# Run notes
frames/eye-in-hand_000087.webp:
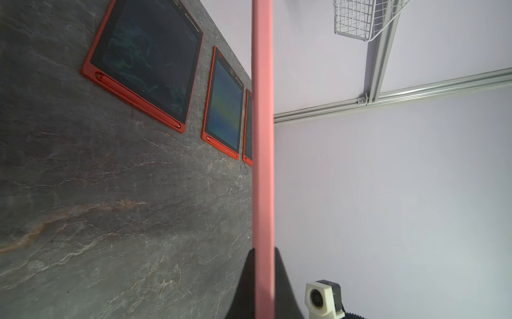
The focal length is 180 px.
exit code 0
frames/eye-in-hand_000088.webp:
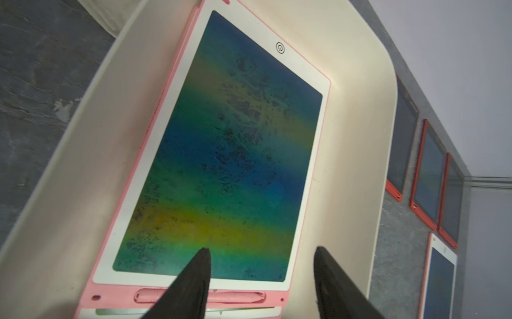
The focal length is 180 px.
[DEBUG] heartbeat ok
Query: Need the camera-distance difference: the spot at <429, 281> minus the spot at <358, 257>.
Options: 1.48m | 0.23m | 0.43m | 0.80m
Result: 0.23m
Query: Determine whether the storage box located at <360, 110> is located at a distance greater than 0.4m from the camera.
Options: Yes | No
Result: No
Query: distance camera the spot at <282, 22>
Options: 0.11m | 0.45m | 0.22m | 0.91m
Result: 0.22m
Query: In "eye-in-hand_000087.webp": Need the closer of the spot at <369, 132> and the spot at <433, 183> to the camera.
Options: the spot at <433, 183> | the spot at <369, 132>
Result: the spot at <433, 183>
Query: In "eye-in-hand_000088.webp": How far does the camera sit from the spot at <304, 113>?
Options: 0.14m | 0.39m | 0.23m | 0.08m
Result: 0.23m
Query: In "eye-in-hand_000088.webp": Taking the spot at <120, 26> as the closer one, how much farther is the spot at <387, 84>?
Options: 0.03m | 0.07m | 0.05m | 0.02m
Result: 0.07m
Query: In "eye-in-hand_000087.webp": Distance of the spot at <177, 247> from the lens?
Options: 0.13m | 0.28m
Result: 0.28m
